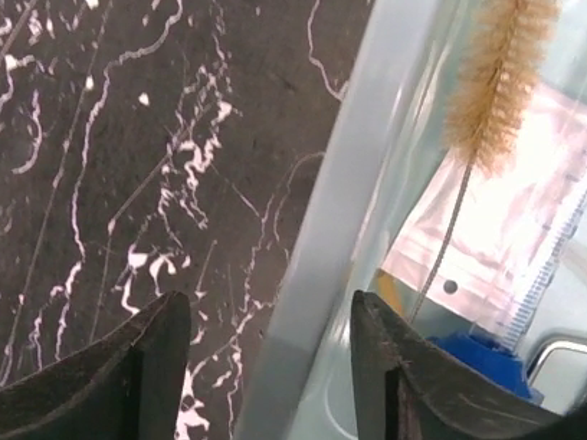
Between the point at (89,416) and the point at (202,429), which is further from where the shot was taken? The point at (202,429)
How far into the scene is the point at (147,71), counting from the camera? Around 276 millimeters
Next: the point at (62,240) or the point at (124,432), which is closer to the camera? The point at (124,432)
How far does the camera sit from the point at (118,71)? Around 278 millimeters
